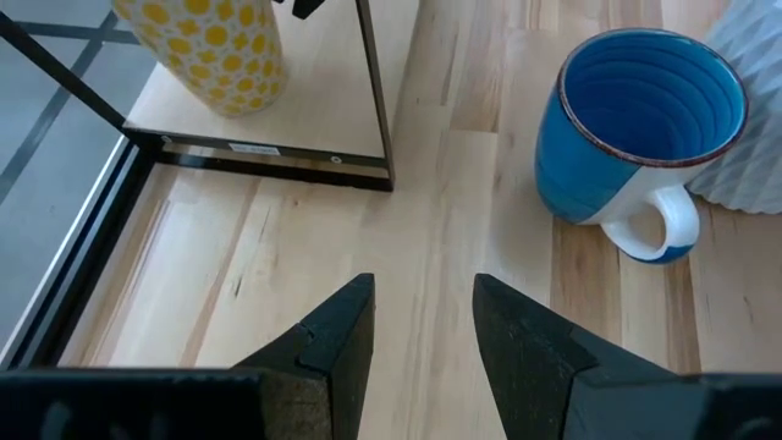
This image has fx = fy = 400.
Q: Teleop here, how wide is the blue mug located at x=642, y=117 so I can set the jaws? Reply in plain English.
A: Width-wise, the blue mug located at x=642, y=117 comes in at 7.8 cm.
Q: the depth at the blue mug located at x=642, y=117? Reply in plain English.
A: The blue mug located at x=642, y=117 appears at a camera distance of 24.2 cm.
